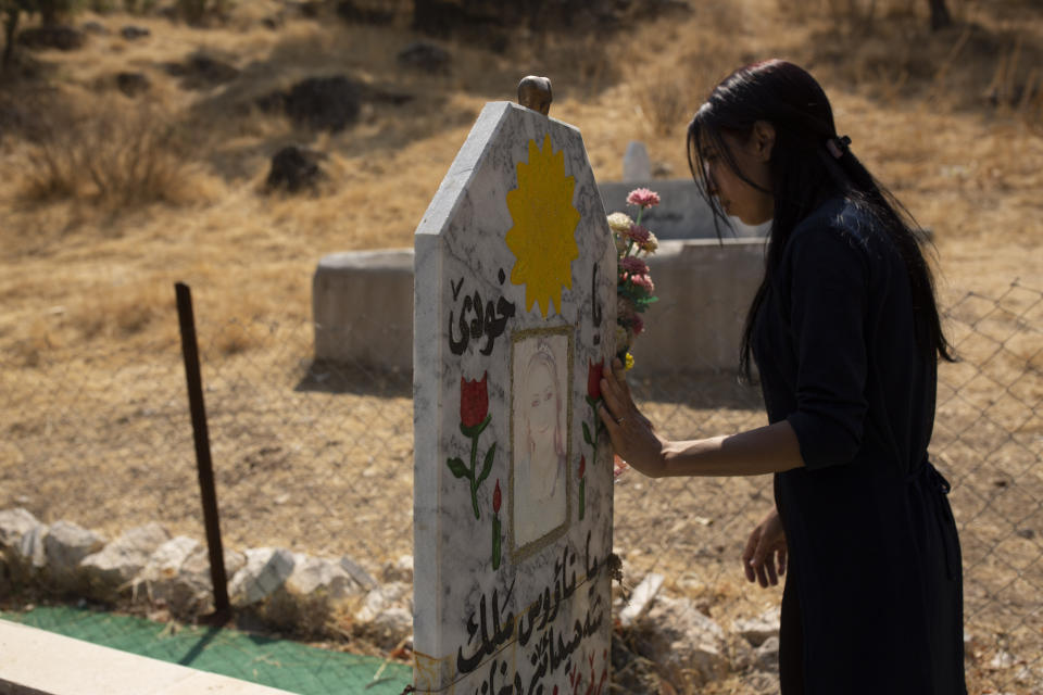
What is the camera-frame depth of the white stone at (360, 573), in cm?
342.2
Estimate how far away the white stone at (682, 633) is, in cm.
276.4
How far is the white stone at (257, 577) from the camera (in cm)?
338.1
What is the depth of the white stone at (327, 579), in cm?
332.4
